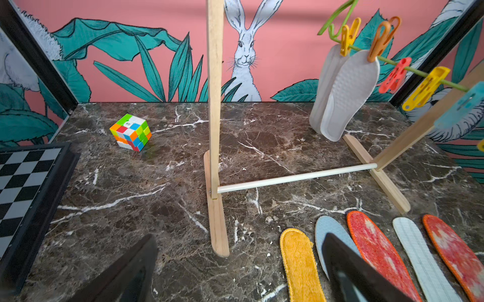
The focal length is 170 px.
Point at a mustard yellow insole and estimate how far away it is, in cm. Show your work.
Location: (296, 246)
Edge pixels: (284, 269), (315, 263)
Size in the image = √((315 − 284)² + (269 − 263)²) = 32 px
Actual size ≈ 5.7 cm
Depth = focal length × actual size / size in the image = 170 × 5.7 / 32 = 30.3 cm
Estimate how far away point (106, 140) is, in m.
0.429
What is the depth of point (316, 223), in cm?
34.6
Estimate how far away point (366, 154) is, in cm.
47.2
